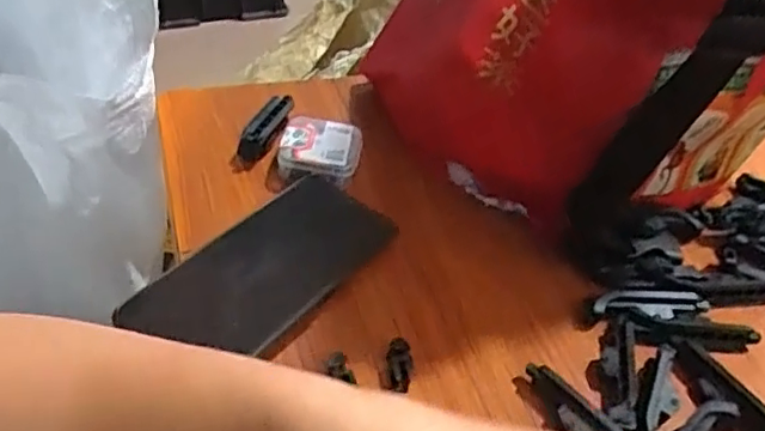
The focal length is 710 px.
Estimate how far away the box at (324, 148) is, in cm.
50.0
